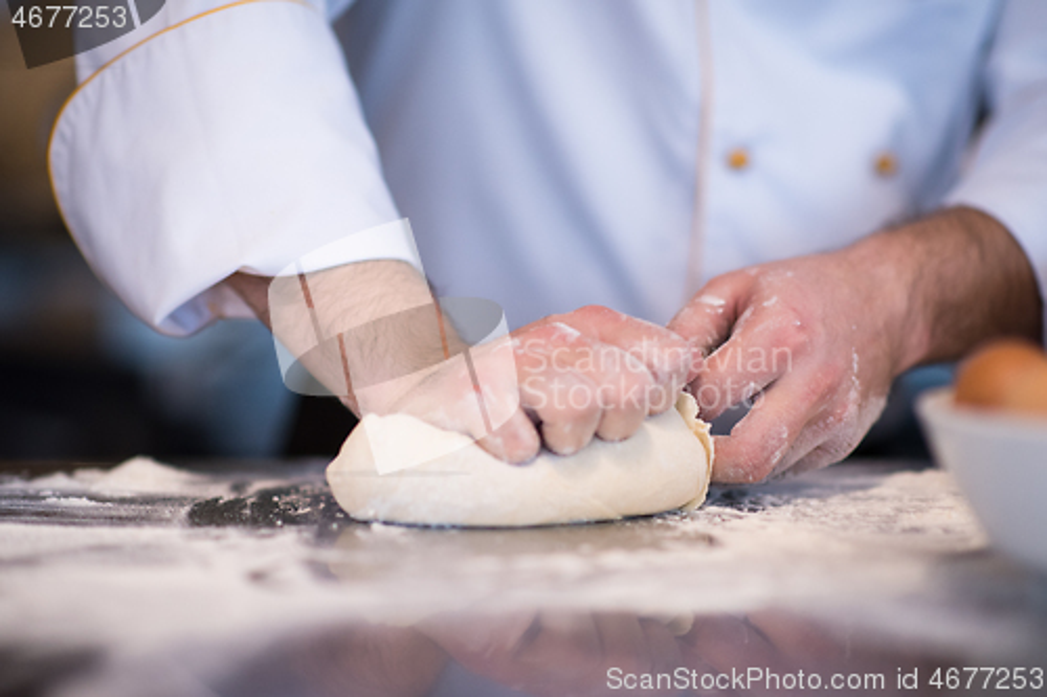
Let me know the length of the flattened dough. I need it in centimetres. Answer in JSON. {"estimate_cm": 18.5}
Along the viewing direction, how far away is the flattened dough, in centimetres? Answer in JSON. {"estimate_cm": 45.7}
